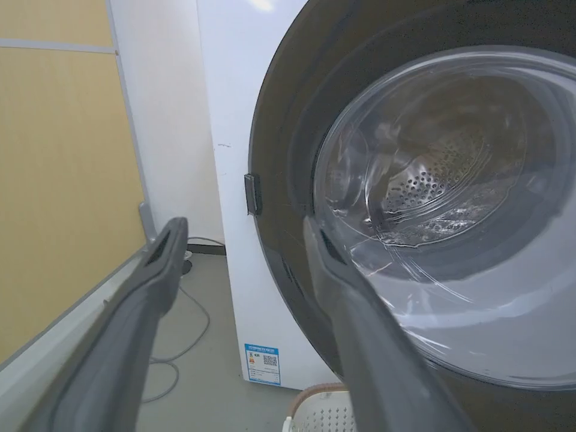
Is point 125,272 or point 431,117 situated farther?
point 125,272

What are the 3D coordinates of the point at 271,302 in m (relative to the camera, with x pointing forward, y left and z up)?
(0.531, 0.031, -0.155)

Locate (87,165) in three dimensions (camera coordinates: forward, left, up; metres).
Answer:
(0.821, 0.608, 0.152)

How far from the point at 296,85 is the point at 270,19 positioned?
0.278 feet

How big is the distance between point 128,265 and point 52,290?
30.9cm

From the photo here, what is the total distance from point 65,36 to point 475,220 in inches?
40.15

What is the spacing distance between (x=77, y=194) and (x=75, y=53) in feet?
1.32

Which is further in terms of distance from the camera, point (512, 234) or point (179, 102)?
point (179, 102)

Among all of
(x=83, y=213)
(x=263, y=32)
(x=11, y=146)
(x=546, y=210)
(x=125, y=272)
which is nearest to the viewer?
(x=263, y=32)

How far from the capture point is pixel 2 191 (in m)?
0.58

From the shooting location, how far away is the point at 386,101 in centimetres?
38.2

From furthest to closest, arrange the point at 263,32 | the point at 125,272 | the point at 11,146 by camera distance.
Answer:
the point at 125,272, the point at 11,146, the point at 263,32

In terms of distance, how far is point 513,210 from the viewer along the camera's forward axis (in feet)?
1.43

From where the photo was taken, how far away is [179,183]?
1095 mm

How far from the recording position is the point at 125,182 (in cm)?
99.1

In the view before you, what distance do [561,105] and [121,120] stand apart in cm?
108.2

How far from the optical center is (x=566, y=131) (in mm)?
370

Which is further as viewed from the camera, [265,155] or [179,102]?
[179,102]

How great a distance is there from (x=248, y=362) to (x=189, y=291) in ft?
1.49

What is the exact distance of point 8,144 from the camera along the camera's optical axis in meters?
0.59

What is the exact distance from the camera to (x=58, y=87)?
695 millimetres

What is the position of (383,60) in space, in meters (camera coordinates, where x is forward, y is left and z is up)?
(0.334, -0.105, 0.174)

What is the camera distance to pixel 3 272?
0.60 meters
